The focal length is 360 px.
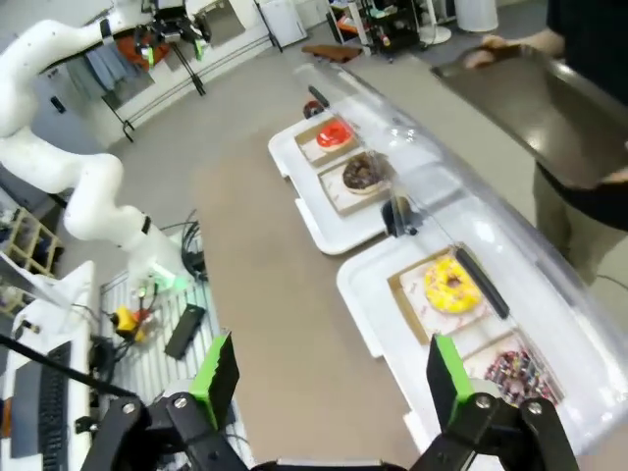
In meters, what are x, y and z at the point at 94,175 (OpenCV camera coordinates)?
(-0.511, -0.155, 0.708)

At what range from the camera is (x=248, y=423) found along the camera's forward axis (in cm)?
52.1

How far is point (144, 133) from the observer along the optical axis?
355.3 centimetres

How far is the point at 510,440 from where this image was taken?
79 mm

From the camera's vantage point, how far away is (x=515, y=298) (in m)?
0.477

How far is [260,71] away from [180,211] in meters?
1.885

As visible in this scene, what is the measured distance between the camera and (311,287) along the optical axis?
0.635 metres

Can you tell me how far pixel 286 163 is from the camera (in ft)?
2.732

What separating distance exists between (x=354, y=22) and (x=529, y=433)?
10.550 ft

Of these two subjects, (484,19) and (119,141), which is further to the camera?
(119,141)

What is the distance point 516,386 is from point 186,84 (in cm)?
426.3

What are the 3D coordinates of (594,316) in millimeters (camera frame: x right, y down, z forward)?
(405, 108, 395)

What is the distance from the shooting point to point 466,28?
271.2 centimetres

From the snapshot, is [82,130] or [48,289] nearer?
[48,289]

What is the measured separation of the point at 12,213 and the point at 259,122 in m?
2.562

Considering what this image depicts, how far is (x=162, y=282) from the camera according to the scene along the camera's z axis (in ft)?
3.093

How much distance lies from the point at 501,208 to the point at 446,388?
1.407 feet

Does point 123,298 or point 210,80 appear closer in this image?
point 123,298

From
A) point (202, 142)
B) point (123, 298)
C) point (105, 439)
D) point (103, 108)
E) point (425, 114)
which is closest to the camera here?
point (105, 439)

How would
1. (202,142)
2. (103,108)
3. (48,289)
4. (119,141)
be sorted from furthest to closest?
(119,141)
(103,108)
(202,142)
(48,289)

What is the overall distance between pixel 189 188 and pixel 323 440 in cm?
234.4

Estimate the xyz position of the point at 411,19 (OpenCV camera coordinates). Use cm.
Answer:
(82.6, -189.4, 253.8)

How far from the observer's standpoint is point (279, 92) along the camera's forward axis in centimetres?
289.2
